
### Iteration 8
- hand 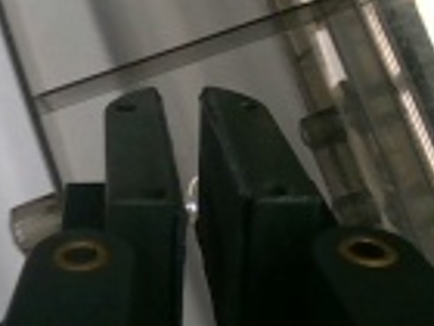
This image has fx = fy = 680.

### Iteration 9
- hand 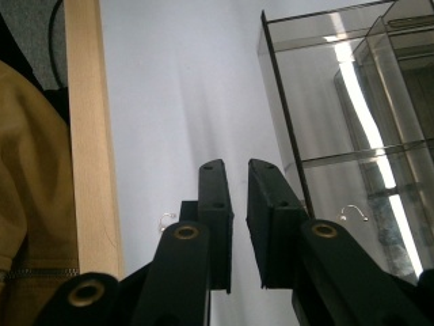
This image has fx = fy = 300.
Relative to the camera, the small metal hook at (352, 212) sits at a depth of 0.223m.
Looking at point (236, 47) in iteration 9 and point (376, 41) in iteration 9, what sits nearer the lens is point (376, 41) in iteration 9.
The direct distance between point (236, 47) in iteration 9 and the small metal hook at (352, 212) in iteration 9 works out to 0.163m.
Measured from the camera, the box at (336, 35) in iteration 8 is 0.177m away.
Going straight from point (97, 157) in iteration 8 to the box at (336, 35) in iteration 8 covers 0.081m.
